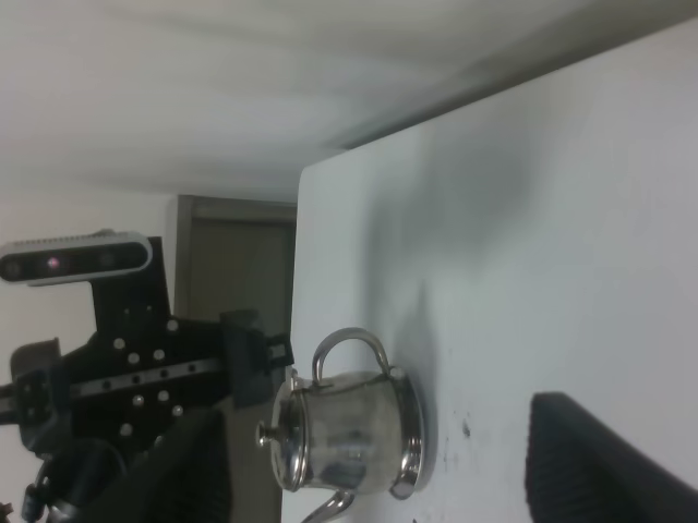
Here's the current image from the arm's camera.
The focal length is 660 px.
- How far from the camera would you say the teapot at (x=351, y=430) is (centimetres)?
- 45.9 cm
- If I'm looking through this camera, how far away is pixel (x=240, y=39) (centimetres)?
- 41.8 cm
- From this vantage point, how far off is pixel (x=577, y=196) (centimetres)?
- 34.8 cm
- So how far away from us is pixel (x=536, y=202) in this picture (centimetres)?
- 38.4 cm
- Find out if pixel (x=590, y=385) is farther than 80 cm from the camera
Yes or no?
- no
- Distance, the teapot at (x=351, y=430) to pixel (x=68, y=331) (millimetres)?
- 690 mm
